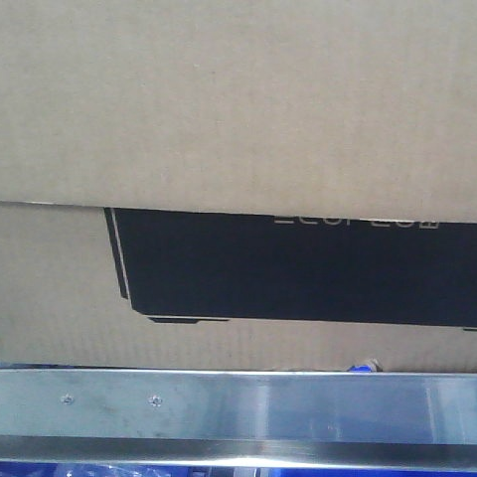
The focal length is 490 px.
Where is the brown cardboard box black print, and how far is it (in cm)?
(149, 213), 24.6 cm
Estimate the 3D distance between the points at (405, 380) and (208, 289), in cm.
13.2
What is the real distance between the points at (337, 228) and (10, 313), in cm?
19.4
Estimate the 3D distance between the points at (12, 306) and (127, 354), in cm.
6.9
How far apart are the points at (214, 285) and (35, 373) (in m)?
0.139
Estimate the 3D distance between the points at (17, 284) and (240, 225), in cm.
13.2
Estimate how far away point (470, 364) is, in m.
0.297
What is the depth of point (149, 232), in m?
0.251
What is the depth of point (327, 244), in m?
0.255
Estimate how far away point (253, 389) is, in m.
0.306
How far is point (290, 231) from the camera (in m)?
0.251
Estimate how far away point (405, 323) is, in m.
0.281
